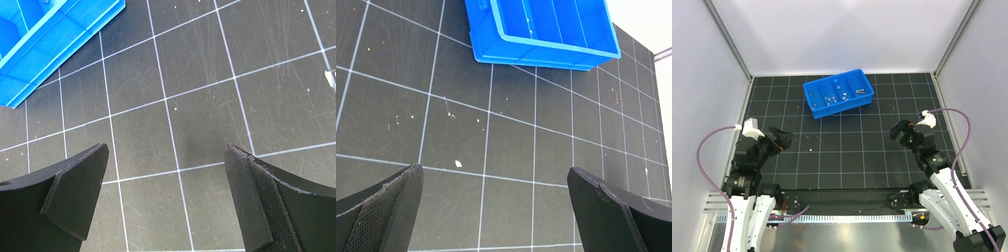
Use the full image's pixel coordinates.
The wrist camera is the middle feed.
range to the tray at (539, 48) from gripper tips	13.1 inches
